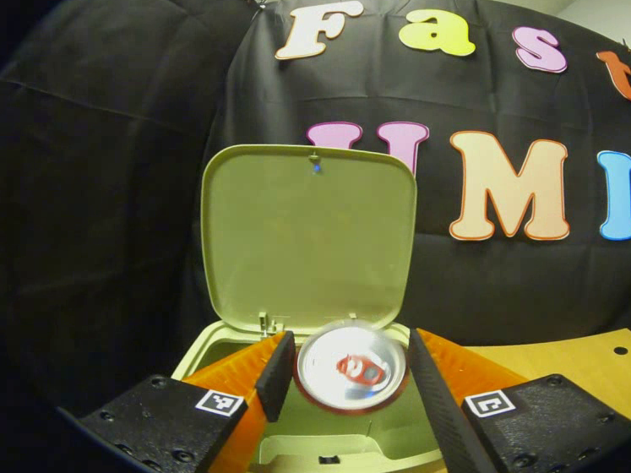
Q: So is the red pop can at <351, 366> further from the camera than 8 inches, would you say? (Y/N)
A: N.
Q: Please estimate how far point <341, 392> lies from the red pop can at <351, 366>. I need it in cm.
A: 1.6 centimetres.
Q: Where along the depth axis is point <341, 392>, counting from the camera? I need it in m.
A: 0.106 metres.
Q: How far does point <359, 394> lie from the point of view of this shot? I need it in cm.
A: 10.4 centimetres.
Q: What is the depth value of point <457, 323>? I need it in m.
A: 0.586 metres.
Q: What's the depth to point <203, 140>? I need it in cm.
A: 67.0 centimetres.
